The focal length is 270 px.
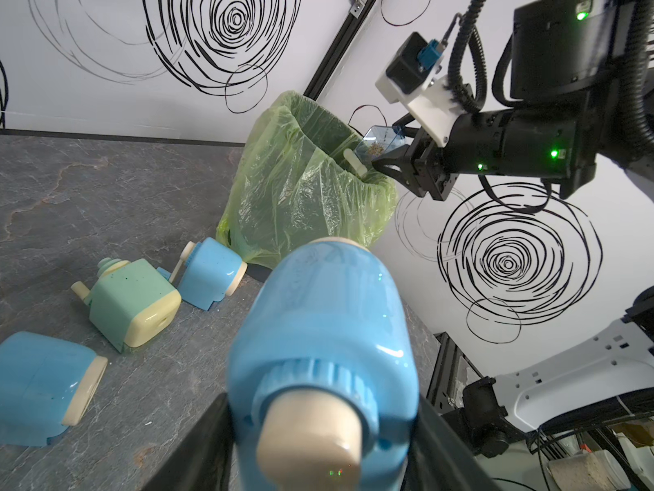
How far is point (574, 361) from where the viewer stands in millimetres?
387

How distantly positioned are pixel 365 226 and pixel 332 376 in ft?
1.008

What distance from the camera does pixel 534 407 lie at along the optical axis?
1.366ft

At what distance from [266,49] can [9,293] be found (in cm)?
60.0

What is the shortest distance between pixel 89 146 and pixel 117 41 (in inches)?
6.14

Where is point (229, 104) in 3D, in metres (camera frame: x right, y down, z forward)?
(-0.233, -0.314, 0.645)

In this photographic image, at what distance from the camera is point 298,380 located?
6.5 cm

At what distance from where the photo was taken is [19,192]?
325 mm

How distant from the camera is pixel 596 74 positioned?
0.659 feet

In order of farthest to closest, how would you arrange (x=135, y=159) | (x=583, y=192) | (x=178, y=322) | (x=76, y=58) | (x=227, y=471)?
(x=583, y=192) > (x=135, y=159) > (x=76, y=58) > (x=178, y=322) > (x=227, y=471)

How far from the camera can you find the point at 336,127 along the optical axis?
1.590 ft

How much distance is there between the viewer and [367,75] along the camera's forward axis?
2.425ft

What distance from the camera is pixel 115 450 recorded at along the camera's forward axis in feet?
0.811

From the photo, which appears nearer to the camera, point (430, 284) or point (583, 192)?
point (583, 192)

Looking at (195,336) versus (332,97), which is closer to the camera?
(195,336)

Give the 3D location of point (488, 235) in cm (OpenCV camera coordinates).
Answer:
(39.2, -2.1, 68.3)

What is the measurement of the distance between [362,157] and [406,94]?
228mm

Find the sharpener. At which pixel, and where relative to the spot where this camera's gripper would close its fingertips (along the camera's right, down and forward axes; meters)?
(326, 318), offset (0.003, -0.034, -0.024)
